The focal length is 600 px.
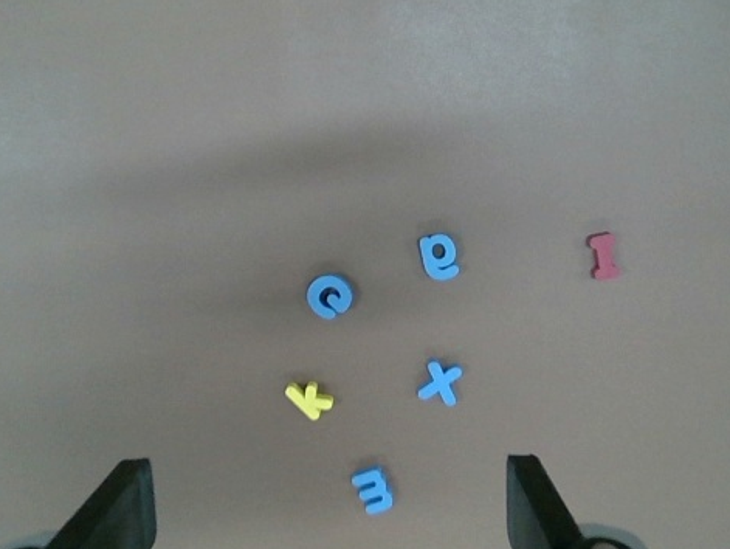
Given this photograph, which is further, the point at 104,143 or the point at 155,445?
the point at 155,445

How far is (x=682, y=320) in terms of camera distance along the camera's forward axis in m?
0.428

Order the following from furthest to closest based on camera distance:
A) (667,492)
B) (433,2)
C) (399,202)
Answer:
(667,492) > (399,202) > (433,2)

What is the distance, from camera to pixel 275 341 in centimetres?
45.5

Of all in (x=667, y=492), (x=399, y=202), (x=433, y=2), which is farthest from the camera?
(x=667, y=492)

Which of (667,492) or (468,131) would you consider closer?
(468,131)

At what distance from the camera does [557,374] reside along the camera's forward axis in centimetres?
44.7

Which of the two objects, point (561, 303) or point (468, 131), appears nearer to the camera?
point (468, 131)

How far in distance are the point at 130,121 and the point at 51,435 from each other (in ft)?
0.870

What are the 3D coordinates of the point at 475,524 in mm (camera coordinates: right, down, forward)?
(88, 201, 488)

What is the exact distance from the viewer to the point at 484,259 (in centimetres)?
42.6

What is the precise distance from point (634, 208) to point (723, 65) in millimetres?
105

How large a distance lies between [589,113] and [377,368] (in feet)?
0.769

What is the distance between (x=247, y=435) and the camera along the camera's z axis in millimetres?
479

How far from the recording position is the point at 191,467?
19.34 inches

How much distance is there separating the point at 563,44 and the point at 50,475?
516 mm

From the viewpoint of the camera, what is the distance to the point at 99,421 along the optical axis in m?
0.485

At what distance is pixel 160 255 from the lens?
1.449 ft

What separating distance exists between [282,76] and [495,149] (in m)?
0.152

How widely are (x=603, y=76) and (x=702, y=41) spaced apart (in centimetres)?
6.5

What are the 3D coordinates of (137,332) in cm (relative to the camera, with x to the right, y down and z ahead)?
(-17.4, 4.4, 46.1)

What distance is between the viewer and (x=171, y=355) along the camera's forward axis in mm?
464

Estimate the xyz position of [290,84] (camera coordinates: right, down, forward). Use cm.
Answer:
(-5.0, -12.8, 40.0)
